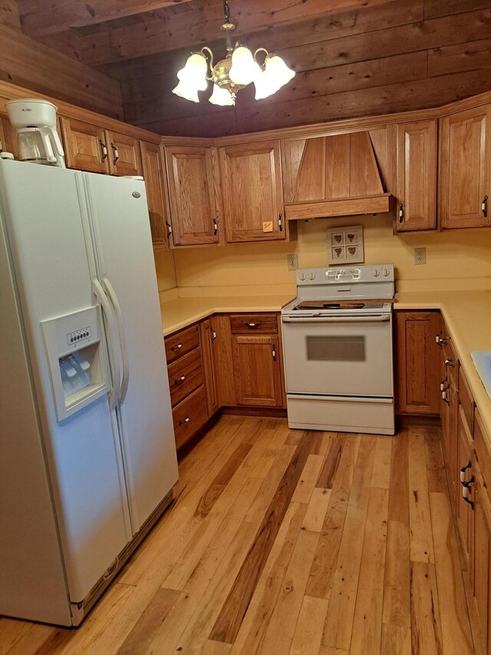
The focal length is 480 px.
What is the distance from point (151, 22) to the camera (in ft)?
10.8

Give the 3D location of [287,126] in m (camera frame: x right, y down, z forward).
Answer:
(0.31, -1.51, 3.59)

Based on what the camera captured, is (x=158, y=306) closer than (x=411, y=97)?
Yes

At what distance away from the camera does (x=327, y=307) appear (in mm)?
3406

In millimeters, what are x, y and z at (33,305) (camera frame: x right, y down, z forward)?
(-712, -75, 1608)

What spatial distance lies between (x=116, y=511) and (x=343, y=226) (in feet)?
8.51

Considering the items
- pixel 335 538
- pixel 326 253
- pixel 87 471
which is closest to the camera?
pixel 87 471

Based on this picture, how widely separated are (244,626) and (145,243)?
5.50ft

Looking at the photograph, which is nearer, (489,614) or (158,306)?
(489,614)

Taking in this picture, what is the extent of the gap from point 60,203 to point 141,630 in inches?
63.0

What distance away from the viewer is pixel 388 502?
247cm

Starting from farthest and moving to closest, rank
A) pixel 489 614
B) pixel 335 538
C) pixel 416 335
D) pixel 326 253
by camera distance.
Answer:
pixel 326 253 → pixel 416 335 → pixel 335 538 → pixel 489 614

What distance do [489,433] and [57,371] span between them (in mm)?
1370

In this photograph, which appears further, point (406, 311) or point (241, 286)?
point (241, 286)

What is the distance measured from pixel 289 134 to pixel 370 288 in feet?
4.12

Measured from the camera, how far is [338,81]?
135 inches

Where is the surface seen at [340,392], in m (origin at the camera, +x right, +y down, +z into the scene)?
(0.65, 0.44, 3.30)

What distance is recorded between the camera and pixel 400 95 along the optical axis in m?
3.33

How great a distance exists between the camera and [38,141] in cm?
184

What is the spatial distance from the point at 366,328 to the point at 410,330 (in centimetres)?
30

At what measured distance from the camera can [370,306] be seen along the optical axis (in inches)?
128

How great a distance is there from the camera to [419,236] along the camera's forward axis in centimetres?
354

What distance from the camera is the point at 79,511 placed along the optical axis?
180 cm
